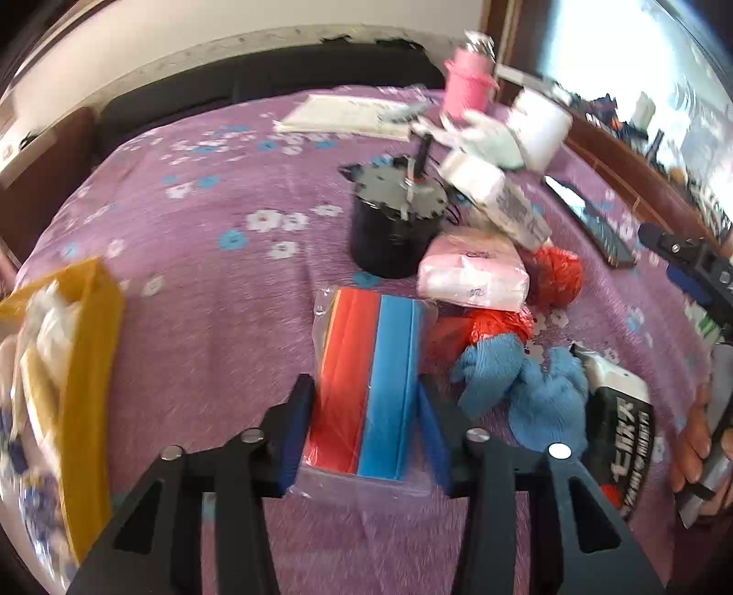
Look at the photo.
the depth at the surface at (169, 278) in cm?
17 cm
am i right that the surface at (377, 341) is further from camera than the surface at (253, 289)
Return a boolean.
False
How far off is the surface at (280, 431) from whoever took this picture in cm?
8 cm
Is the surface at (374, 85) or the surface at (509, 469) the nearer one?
The surface at (509, 469)
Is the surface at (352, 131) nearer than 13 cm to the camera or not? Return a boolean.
False
